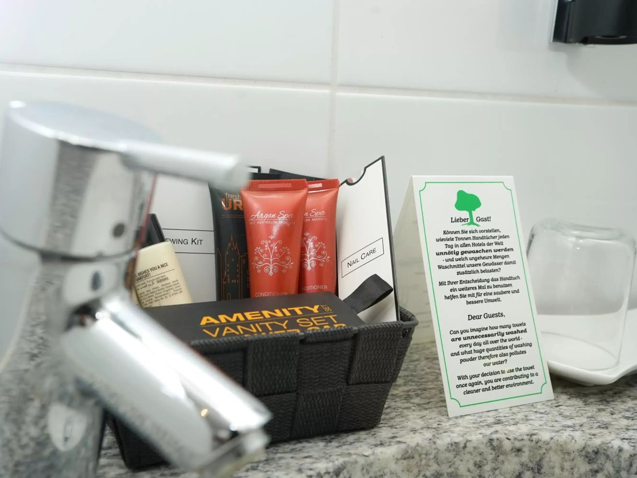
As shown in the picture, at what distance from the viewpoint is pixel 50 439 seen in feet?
0.79

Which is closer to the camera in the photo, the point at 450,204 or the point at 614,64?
the point at 450,204

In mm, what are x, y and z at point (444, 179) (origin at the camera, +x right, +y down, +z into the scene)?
(108, -51, 463)

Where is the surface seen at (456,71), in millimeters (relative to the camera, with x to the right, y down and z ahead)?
(135, -165, 531)

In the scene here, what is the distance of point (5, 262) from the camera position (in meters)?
0.22

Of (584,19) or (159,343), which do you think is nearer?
(159,343)

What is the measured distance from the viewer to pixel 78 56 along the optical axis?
426 mm

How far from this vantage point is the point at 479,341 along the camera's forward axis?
0.45 metres

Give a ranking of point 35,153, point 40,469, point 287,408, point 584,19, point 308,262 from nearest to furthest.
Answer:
1. point 35,153
2. point 40,469
3. point 287,408
4. point 308,262
5. point 584,19

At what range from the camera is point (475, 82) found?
54 centimetres

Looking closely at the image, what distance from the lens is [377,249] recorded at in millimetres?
416

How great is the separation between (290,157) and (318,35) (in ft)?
0.37

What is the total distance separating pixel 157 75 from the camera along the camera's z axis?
0.45 metres

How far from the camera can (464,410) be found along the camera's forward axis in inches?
16.9

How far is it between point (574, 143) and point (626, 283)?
0.16 meters

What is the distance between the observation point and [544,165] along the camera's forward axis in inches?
23.0

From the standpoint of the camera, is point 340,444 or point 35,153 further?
point 340,444

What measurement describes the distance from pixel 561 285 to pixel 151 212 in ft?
1.43

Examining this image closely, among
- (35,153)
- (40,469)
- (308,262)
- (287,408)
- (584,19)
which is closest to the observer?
(35,153)

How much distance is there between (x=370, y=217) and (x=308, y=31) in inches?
7.1

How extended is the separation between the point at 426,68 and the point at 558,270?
257 mm

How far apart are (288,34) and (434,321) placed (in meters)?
0.28

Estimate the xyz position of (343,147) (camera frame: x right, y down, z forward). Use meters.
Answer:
(0.02, -0.09, 0.51)
